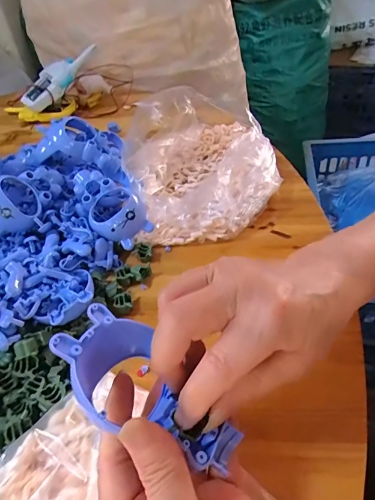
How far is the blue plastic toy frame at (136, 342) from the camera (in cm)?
18.3
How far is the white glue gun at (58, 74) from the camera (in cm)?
68.4
